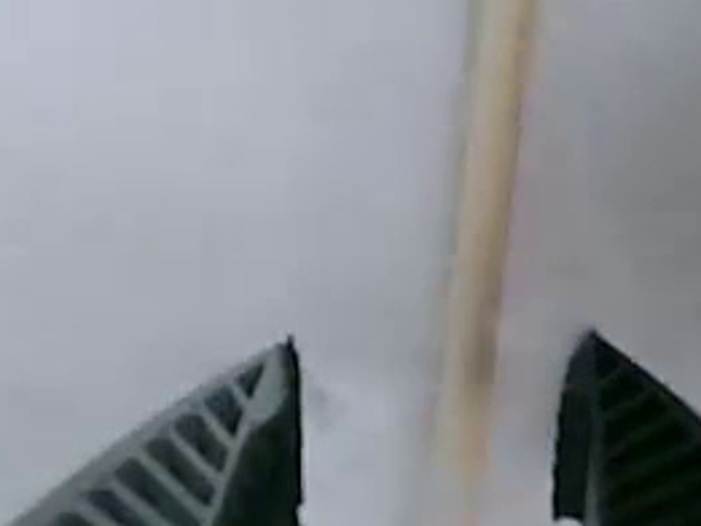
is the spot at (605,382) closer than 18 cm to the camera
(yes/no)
yes

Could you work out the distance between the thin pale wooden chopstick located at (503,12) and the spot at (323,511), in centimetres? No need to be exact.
6

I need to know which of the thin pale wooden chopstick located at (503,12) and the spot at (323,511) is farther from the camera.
spot at (323,511)

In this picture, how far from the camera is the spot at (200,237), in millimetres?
137

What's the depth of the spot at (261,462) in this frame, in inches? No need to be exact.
5

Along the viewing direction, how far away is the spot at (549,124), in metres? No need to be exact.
0.13

